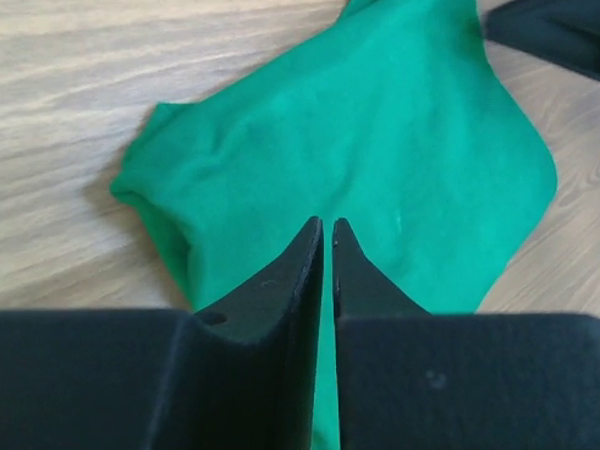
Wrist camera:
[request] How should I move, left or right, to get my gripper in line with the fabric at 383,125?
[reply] Looks like right.
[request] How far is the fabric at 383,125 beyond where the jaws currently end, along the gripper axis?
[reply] Something like 11.5 cm.
